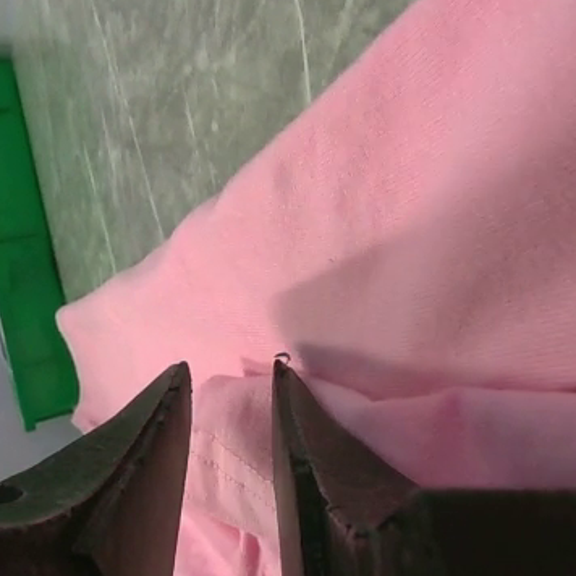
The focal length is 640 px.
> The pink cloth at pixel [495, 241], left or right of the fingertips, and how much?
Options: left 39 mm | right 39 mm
right 39 mm
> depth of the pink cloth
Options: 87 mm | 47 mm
87 mm
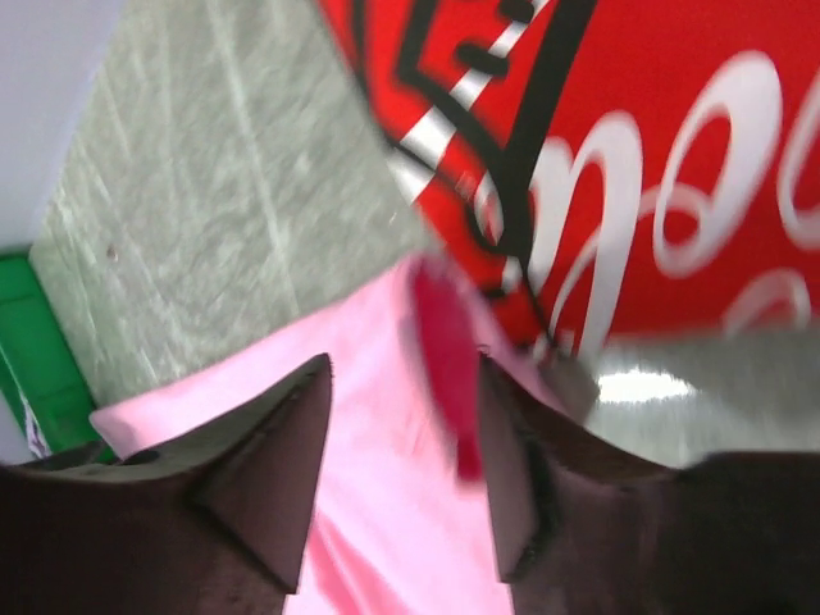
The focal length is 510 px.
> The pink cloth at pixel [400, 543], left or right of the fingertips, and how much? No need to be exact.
Left 4 mm
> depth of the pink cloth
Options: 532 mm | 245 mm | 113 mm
245 mm
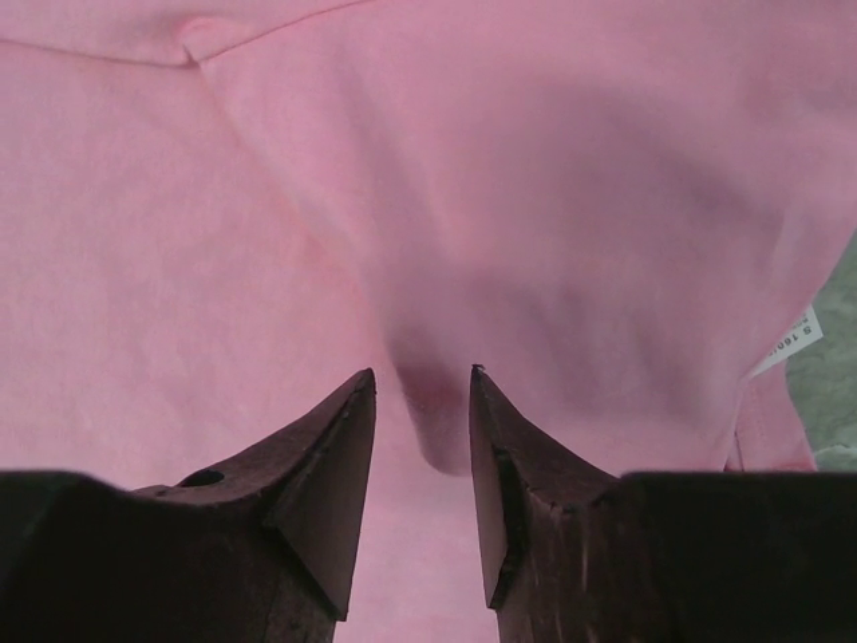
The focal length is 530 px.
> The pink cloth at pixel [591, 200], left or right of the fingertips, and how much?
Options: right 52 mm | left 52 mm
right 52 mm
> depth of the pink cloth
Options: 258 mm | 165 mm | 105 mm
165 mm
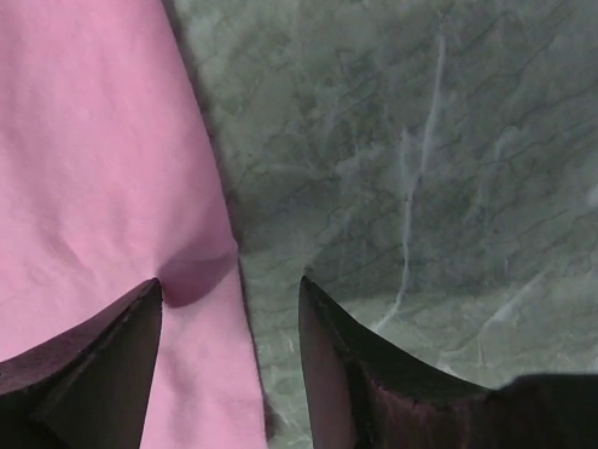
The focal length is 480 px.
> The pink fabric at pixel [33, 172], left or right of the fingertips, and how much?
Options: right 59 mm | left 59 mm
left 59 mm
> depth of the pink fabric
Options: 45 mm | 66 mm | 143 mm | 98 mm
143 mm
